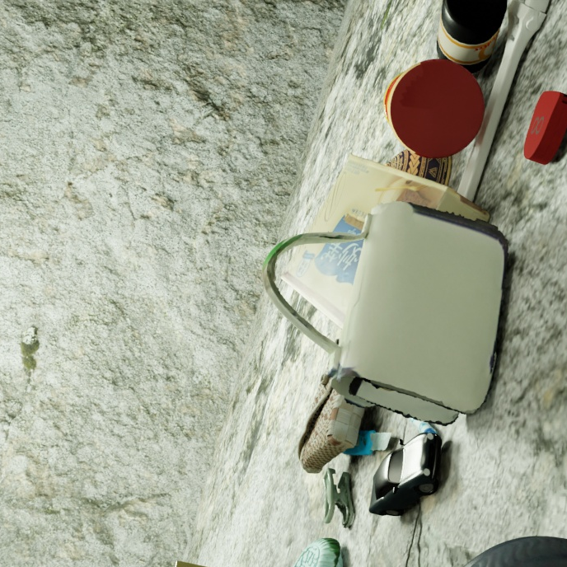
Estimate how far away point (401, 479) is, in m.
0.589
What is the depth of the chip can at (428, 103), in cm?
77.3
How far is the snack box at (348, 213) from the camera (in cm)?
72.4
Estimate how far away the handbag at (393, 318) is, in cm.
56.0
